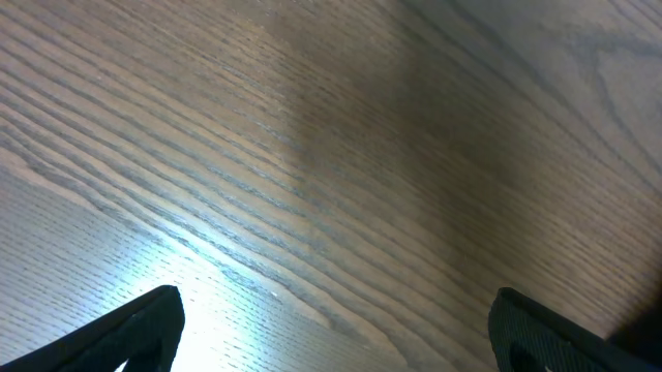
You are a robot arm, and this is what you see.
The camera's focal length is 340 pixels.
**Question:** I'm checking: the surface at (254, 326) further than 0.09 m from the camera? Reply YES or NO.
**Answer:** YES.

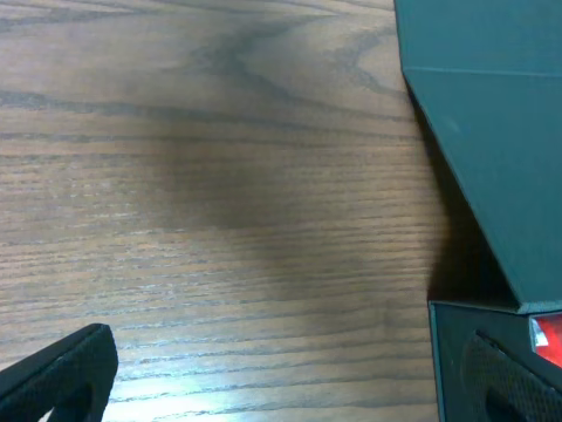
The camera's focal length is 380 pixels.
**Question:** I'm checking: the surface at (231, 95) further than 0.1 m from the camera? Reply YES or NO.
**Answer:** YES.

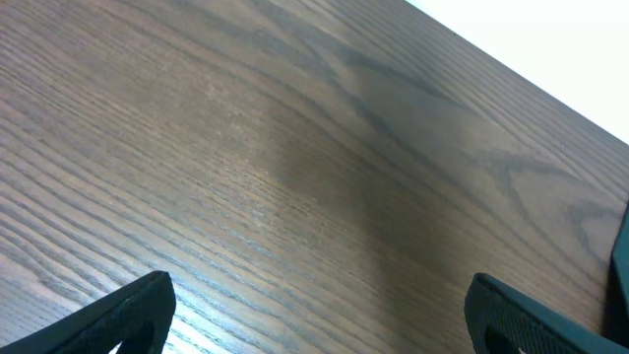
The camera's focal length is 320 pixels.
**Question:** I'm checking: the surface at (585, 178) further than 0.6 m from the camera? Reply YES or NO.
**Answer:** NO.

